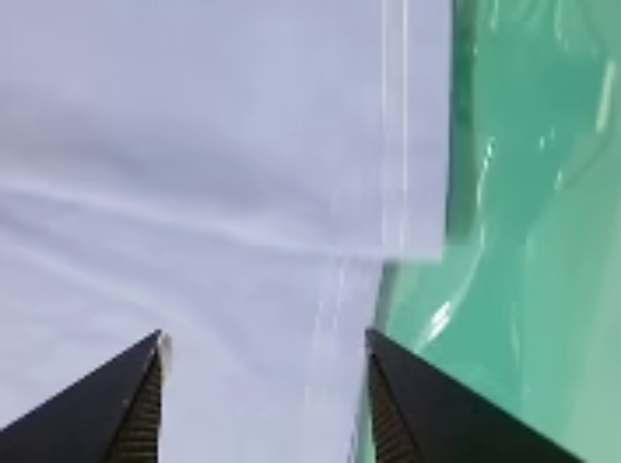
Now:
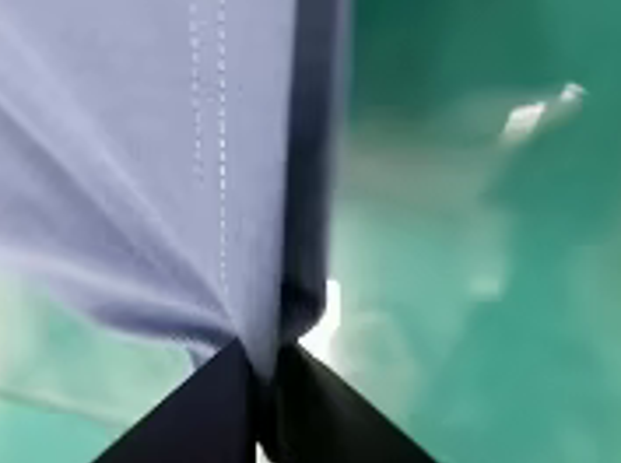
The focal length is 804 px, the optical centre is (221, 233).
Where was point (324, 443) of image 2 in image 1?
on the gripper
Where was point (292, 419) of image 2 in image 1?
on the gripper
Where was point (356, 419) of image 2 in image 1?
on the gripper
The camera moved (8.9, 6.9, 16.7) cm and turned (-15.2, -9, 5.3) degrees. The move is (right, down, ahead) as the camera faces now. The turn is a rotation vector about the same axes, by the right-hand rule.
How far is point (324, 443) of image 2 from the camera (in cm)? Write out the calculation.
Same point in image 1: it moves with the camera, so can't triangulate
Estimated depth ≈ 11.4 cm
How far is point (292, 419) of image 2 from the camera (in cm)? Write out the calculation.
Same point in image 1: it moves with the camera, so can't triangulate
Estimated depth ≈ 12.5 cm
